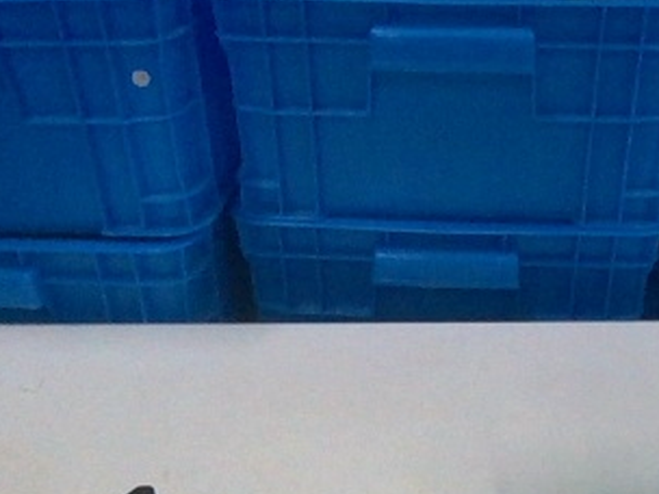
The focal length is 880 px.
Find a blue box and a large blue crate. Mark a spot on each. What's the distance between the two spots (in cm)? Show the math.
Blue box: at (317, 269), depth ~ 64.3 cm
Large blue crate: at (495, 100), depth ~ 57.3 cm
Offset across the image ~ 16.7 cm
Depth offset = 64.3 - 57.3 = 7.0 cm
Straight-line distance = sqrt(offset across the image**2 + depth offset**2) = sqrt(16.7**2 + 7.0**2) = 18.1 cm
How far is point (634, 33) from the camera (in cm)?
54.9
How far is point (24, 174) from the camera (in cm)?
56.6
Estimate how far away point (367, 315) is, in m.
0.662
